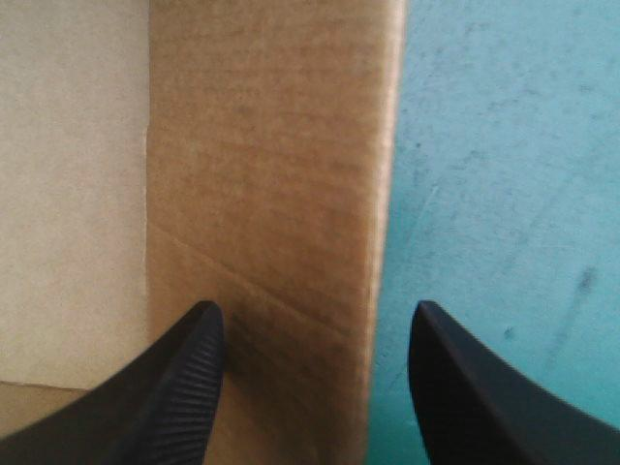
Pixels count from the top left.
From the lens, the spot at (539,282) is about 8 in away.
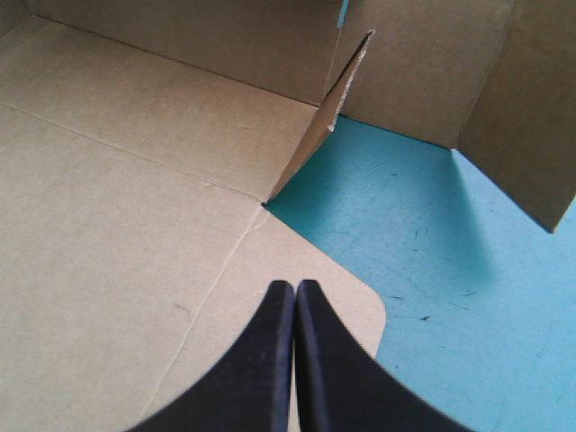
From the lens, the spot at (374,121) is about 13 in away.
